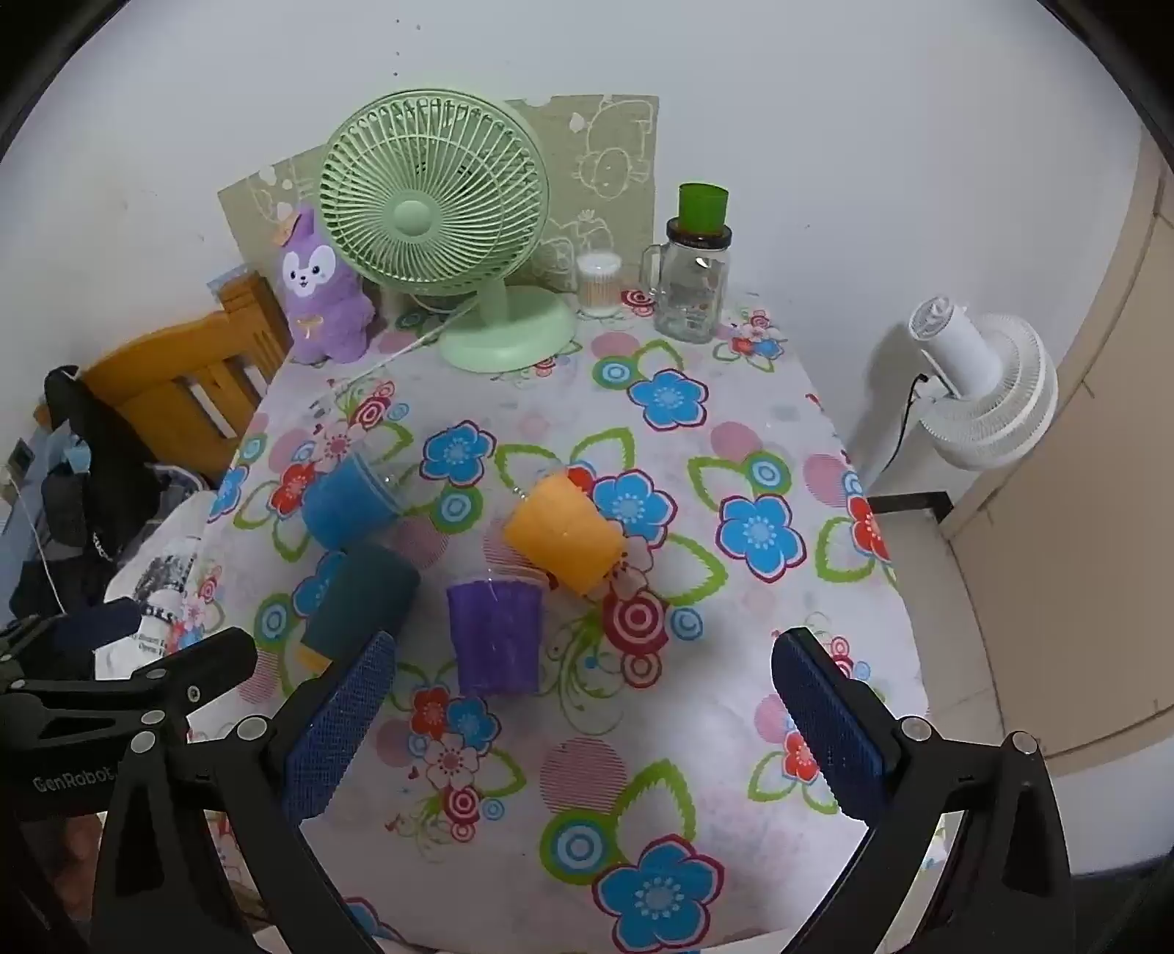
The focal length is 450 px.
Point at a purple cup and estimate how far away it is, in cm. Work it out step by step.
Location: (496, 635)
Edges: (451, 640), (542, 634)
Apparent size = √((542 - 451)² + (640 - 634)²) = 91 px
True size ≈ 5.9 cm
Depth = focal length × true size / apparent size = 450 × 5.9 / 91 = 29.2 cm
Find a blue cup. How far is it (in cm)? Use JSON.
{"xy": [351, 500], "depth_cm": 33.9}
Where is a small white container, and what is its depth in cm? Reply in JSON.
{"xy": [599, 283], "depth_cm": 51.1}
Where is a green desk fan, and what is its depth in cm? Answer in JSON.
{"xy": [441, 228], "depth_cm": 31.2}
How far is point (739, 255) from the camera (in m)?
0.555
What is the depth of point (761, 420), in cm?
44.0
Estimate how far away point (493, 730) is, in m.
0.287
